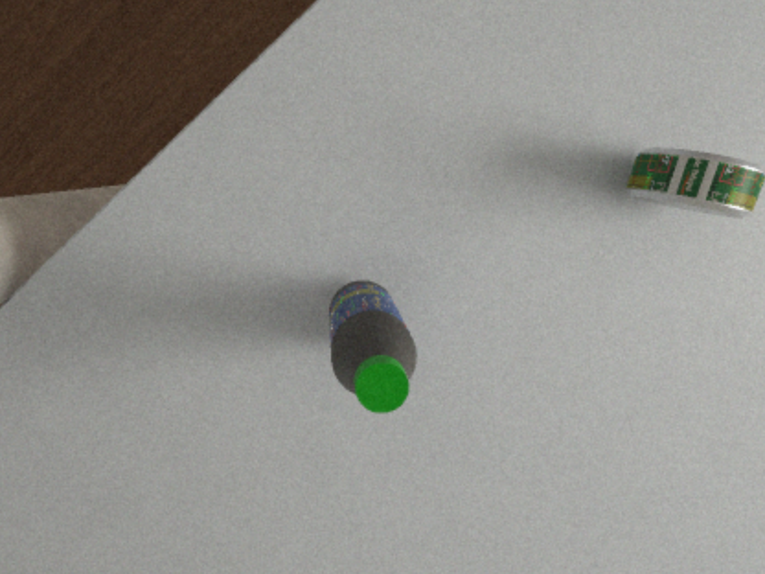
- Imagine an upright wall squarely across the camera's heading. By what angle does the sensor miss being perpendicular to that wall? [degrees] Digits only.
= 13
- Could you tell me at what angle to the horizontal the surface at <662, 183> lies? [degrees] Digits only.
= 58
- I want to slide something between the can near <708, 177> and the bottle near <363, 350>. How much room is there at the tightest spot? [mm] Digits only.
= 194
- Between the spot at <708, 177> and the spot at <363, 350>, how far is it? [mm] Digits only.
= 261
